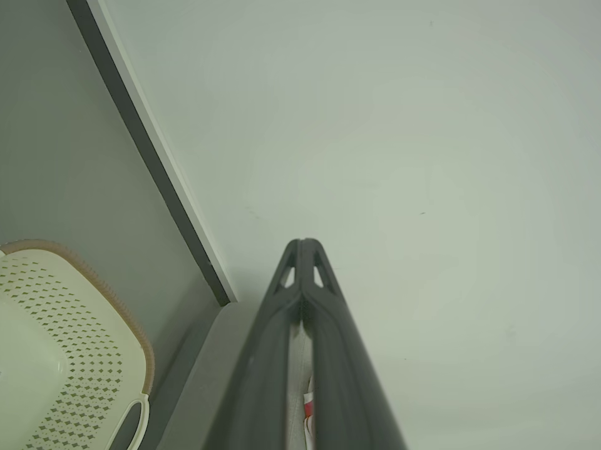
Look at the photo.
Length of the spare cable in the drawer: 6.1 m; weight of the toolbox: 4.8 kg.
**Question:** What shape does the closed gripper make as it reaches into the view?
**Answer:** It makes a narrow, pointed triangle that tapers towards its tip.

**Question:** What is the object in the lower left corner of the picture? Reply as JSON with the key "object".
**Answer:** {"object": "laundry basket"}

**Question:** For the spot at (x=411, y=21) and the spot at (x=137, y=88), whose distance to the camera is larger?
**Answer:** the spot at (x=137, y=88)

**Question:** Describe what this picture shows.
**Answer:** A closed grey gripper points towards a plain pale surface, with a perforated, light-coloured plastic container off to one side and a bit of something red and white partly hidden behind the gripper.

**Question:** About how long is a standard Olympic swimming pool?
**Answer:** 50 metres

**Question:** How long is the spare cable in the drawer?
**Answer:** The spare cable in the drawer is 6.1 m long.

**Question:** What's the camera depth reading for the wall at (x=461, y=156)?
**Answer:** 568mm

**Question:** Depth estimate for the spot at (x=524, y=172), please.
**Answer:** 551mm

